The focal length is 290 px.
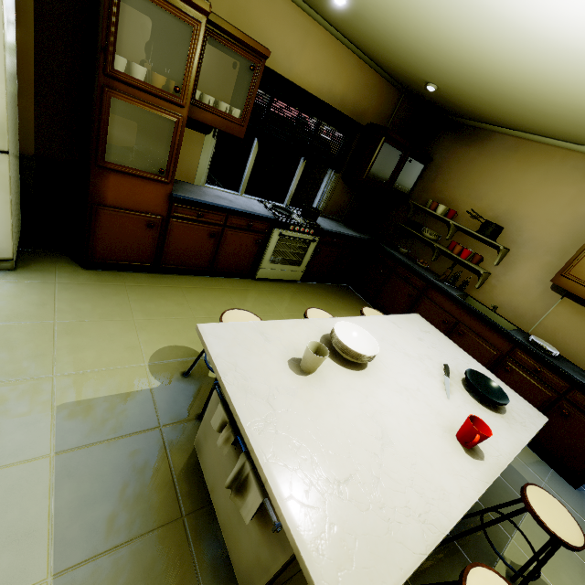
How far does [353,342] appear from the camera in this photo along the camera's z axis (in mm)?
1710

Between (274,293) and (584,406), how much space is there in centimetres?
326

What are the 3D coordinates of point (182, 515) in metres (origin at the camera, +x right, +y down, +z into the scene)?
(-0.54, 1.09, 1.42)

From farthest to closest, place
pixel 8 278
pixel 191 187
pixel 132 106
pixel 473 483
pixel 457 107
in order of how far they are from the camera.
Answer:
pixel 457 107 → pixel 191 187 → pixel 132 106 → pixel 8 278 → pixel 473 483

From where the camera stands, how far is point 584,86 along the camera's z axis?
214 cm

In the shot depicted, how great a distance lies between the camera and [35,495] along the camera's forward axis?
1277 mm

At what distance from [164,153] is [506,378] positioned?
4279mm

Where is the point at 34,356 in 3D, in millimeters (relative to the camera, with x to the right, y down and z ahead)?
(-1587, 390, 1798)

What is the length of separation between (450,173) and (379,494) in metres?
4.50

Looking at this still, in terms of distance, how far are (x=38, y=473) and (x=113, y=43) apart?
2526 mm

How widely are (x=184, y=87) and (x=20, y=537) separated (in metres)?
2.77

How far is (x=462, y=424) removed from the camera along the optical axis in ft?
4.68

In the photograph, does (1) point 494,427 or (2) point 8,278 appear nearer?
(1) point 494,427

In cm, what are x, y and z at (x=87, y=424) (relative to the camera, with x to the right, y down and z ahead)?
(-112, 72, 159)

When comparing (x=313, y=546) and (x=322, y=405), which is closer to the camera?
(x=313, y=546)

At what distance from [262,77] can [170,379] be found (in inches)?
122

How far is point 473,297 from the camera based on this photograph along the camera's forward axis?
390 cm

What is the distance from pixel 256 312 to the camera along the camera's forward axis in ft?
10.4

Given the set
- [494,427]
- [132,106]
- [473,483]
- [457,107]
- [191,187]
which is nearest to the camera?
[473,483]

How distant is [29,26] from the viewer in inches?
83.6

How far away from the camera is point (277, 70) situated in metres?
3.11

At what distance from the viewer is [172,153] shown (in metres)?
2.46

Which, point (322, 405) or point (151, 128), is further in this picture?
point (151, 128)
